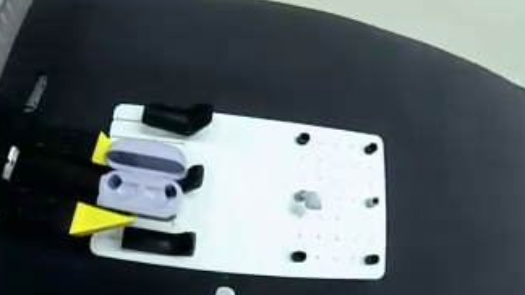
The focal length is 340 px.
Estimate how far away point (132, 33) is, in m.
0.376
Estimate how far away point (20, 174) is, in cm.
20.3
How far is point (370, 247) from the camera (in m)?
0.328
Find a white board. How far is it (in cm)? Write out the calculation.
Pixel: (250, 226)
Endpoints: (236, 272), (252, 119)
Size in the image = sqrt((252 - 236)^2 + (272 - 119)^2) = 154 px
True size: about 15.5 cm
Distance from the camera = focal length * true size / size in the image = 340 * 15.5 / 154 = 34.2 cm
